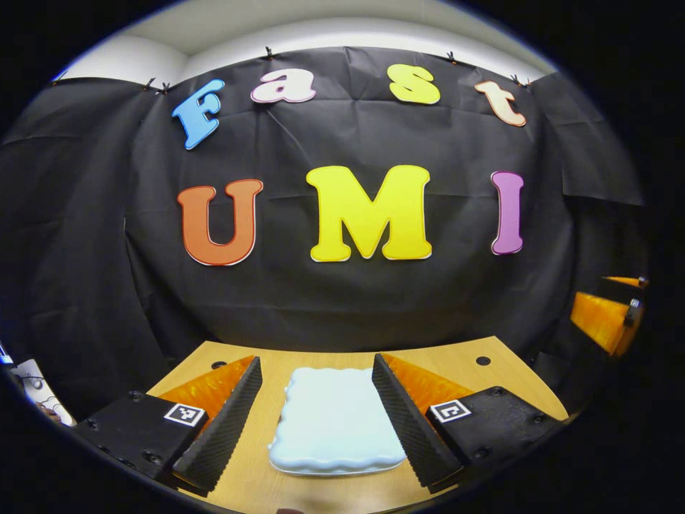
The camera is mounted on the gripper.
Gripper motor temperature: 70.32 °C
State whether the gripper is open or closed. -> The gripper is open.
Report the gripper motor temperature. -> 70.32 °C
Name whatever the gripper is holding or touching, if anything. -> Nothing that can be clearly seen
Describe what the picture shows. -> A fisheye view shows a gripper with black and orange fingers over a wooden table with a pale blue, wavy-edged object on it, in front of a black curtain with colorful letters.
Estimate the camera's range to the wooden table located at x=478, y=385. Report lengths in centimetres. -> 43.2 cm or so.
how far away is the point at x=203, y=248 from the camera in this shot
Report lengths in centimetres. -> It's roughly 62.3 cm from the lens.
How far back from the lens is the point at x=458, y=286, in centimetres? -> Close to 61.3 cm.
